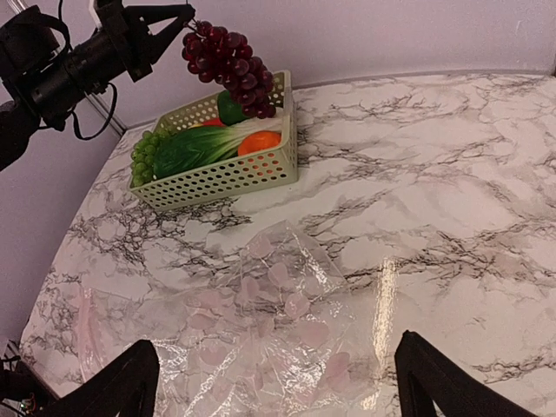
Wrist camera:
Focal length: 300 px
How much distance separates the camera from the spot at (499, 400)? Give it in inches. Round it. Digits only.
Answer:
2
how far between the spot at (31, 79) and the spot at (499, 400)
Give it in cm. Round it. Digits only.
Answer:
40
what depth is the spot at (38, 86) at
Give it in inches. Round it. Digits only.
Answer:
9
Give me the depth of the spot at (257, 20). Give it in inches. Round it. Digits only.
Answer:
20
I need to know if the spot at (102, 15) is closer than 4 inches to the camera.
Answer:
no
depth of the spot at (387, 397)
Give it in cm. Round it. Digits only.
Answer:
24
